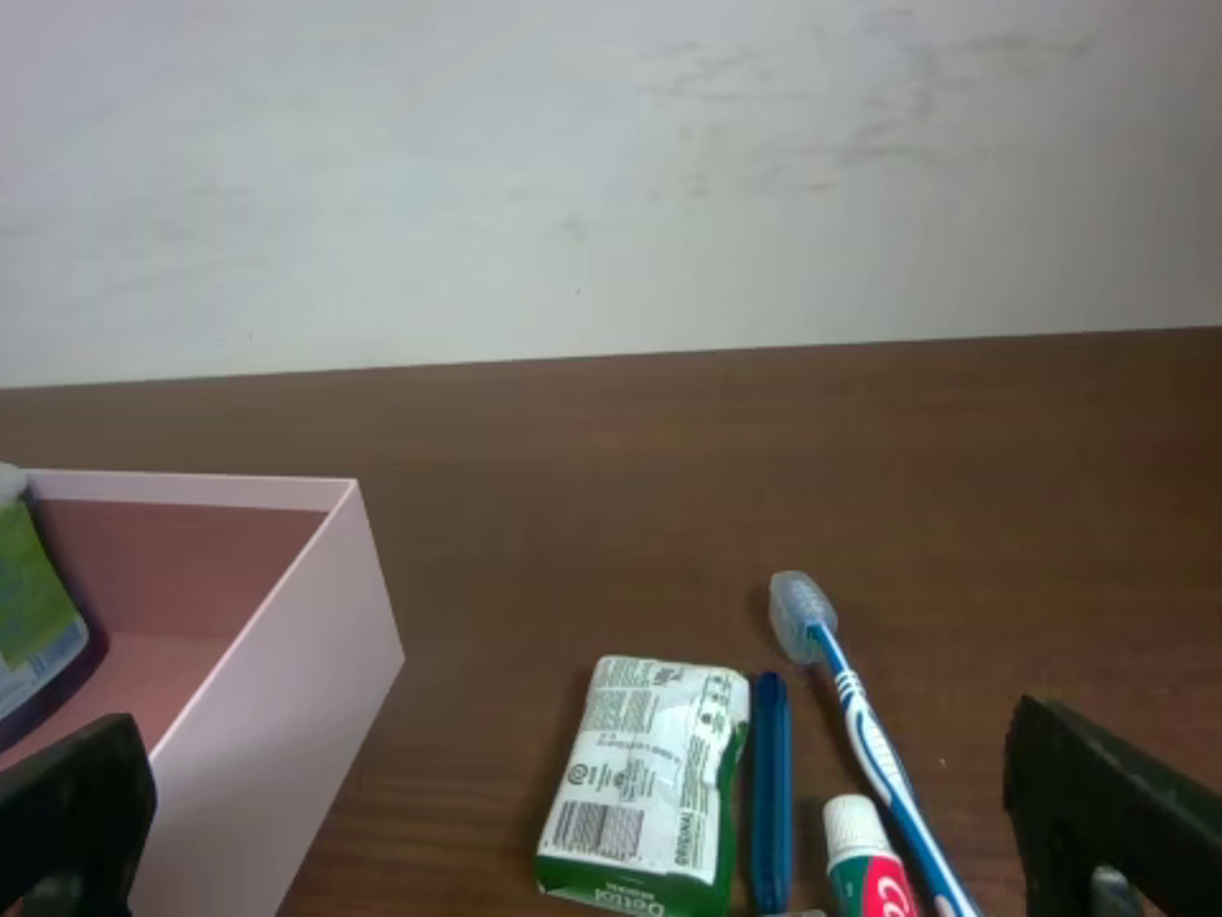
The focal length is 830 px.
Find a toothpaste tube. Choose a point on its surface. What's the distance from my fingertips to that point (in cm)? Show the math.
Where the fingertips would meet: pixel (543, 759), depth ~ 9.5 cm
Toothpaste tube: pixel (866, 867), depth ~ 22.9 cm
Ahead = object depth - fingertip depth = 22.9 - 9.5 = 13.4 cm
Right of the fingertips ~ 9.0 cm
Down from the fingertips ~ 8.0 cm
Straight-line distance = sqrt(ahead**2 + right**2 + down**2) = sqrt(13.4**2 + 9.0**2 + 8.0**2) = 18.0 cm
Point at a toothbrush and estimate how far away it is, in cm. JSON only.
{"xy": [803, 612], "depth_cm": 32.5}
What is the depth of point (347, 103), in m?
0.56
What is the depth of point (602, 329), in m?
0.62
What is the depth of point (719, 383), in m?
0.57
